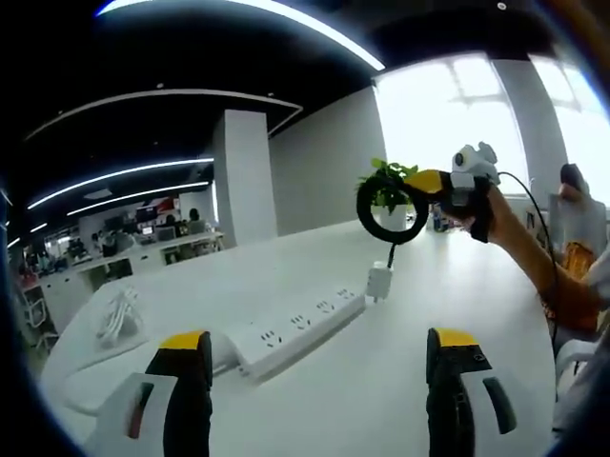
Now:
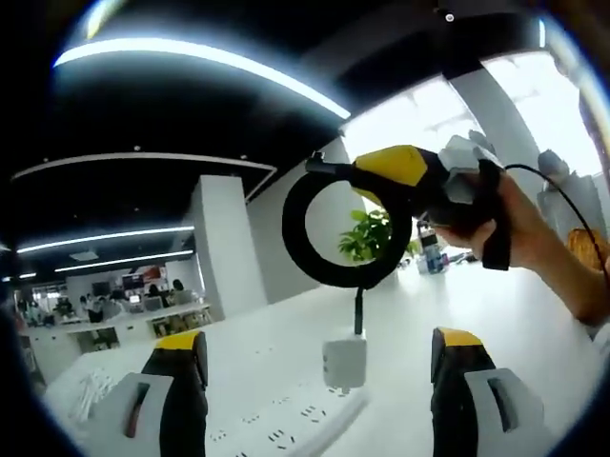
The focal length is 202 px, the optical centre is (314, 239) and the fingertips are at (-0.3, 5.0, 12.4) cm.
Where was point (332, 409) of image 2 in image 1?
[339, 305]
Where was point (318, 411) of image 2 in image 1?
[329, 306]
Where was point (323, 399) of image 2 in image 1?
[333, 298]
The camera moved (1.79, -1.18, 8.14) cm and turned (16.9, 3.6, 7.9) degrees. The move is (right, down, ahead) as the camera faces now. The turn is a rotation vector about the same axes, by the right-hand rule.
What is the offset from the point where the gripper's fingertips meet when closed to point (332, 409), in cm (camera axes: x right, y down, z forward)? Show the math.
In image 1: (339, 305)
Lens distortion: too large to triangulate
Depth: about 15.0 cm
Right of the camera: about 1.8 cm
Down from the camera: about 17.2 cm
Offset = (right, down, depth) - fingertips = (1.8, 17.2, 15.0) - (-0.3, 5.0, 12.4) = (2.1, 12.2, 2.6) cm
Between the fingers? no
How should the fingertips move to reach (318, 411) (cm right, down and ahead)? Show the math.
In image 1: (329, 306)
Lens distortion: too large to triangulate
Depth: about 14.7 cm
Right of the camera: about 0.5 cm
Down from the camera: about 17.2 cm
Offset = (right, down, depth) - fingertips = (0.5, 17.2, 14.7) - (-0.3, 5.0, 12.4) = (0.8, 12.2, 2.3) cm
Between the fingers? no
